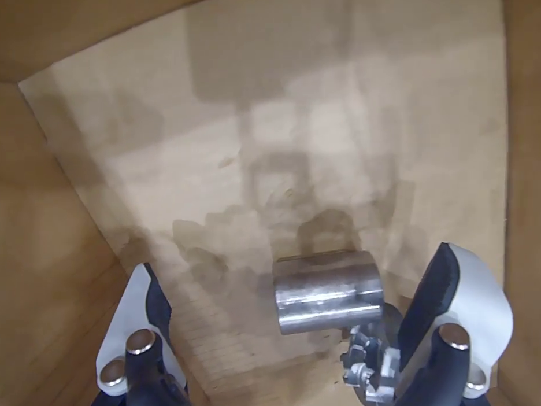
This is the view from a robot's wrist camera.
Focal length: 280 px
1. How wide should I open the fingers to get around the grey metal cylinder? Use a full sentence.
The true width of the grey metal cylinder is 5.1 cm.
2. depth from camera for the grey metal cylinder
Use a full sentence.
The estimated depth of the grey metal cylinder from the camera is 13.3 cm.
